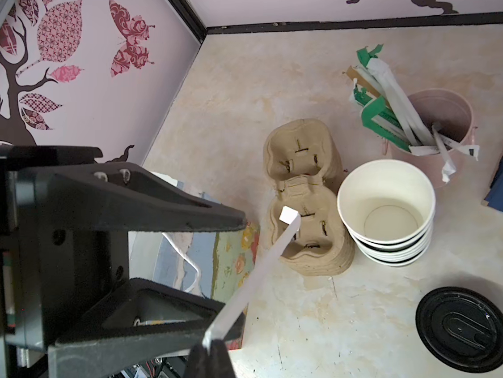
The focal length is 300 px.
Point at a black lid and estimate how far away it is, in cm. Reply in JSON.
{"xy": [463, 328], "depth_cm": 37.7}
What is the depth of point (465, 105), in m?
0.377
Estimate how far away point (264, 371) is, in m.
0.505
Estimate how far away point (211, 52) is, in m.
0.875
